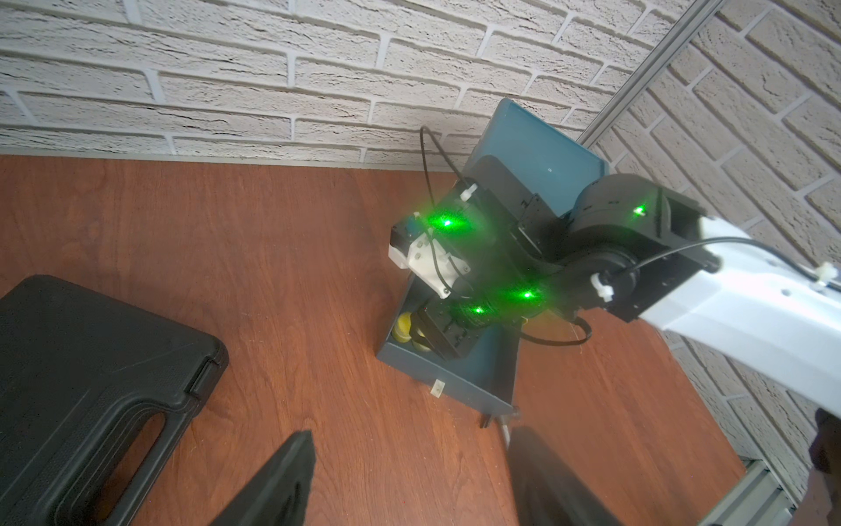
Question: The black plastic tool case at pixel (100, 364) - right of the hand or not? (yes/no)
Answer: No

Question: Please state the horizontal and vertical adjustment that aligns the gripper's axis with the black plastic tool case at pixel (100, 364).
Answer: Move the gripper 28.6 cm to the left and 10.4 cm down.

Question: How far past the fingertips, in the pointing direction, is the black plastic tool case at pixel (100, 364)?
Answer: Close to 14.1 cm.

